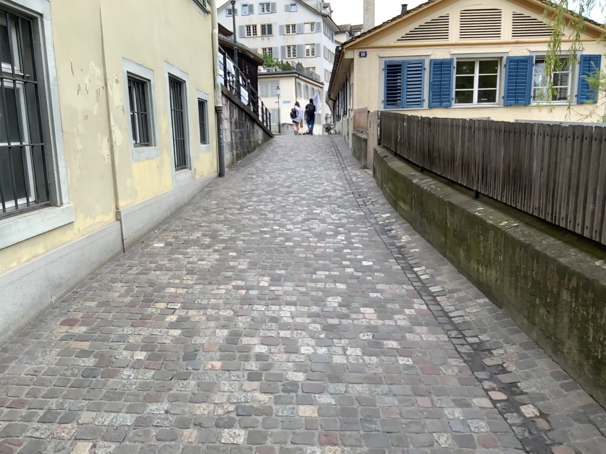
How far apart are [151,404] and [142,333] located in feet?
2.67

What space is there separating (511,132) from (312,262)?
2.03 m

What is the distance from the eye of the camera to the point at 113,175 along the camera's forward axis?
4.92 m

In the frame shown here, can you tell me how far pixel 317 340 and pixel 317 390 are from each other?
562 millimetres

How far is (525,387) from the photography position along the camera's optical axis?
2611 millimetres

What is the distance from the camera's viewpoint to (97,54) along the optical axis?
14.9ft

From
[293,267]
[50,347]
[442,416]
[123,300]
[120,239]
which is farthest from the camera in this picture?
[120,239]

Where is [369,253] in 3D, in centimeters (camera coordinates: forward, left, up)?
(497, -70, -25)

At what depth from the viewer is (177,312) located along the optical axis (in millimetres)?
3533

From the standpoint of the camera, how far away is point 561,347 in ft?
8.97

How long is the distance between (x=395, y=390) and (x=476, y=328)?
0.93 m

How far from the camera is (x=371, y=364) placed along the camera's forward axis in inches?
114

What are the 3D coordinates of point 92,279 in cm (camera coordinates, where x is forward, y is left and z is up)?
(414, 167, -42)

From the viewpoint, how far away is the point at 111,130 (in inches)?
194

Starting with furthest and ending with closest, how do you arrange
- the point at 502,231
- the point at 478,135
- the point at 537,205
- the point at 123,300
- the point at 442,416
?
the point at 478,135
the point at 123,300
the point at 502,231
the point at 537,205
the point at 442,416

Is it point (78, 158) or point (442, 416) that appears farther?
point (78, 158)

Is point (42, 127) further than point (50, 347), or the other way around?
point (42, 127)

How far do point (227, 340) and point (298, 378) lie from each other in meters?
0.61

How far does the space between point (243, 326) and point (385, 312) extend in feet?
3.32

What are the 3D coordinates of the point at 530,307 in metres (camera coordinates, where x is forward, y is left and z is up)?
(3.07, -1.40, -0.48)

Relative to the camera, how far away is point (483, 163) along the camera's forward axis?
3996mm

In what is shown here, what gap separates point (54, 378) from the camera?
2.66m

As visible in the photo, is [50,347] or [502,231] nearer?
[50,347]
